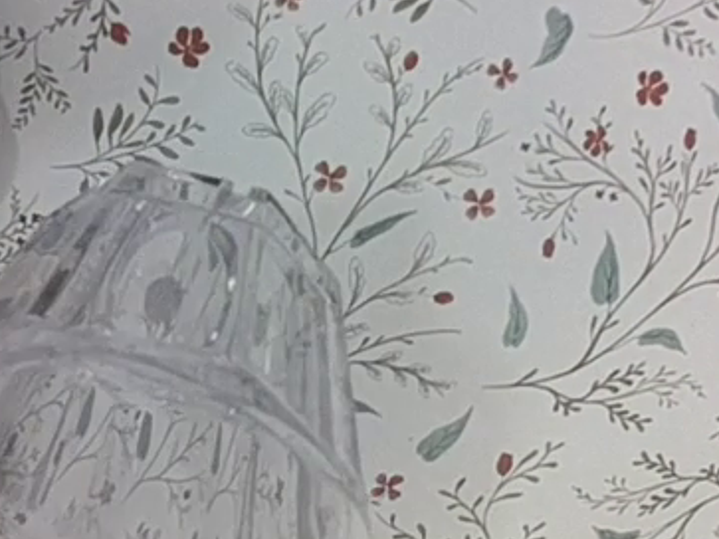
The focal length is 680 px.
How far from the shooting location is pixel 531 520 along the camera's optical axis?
0.30 m

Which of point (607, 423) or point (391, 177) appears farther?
point (607, 423)

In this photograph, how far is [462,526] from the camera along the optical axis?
0.30m

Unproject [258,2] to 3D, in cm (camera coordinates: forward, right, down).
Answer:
(25.6, -4.1, -10.7)

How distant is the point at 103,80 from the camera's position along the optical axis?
10.22 inches

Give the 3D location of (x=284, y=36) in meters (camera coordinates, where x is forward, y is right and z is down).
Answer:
(0.259, -0.030, -0.093)

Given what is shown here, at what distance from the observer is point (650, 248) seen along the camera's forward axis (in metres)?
0.28

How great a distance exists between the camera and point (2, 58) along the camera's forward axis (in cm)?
25.6

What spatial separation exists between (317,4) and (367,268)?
11.0cm

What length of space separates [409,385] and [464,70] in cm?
13.4

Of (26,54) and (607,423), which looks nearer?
(26,54)

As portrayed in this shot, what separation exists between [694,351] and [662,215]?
6.8 cm

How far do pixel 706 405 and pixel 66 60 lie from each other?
0.33 m

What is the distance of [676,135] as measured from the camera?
0.27 m

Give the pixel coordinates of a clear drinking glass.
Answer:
(129, 427)

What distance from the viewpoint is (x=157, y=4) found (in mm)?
255

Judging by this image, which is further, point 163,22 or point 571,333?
point 571,333

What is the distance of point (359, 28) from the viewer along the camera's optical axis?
0.852ft
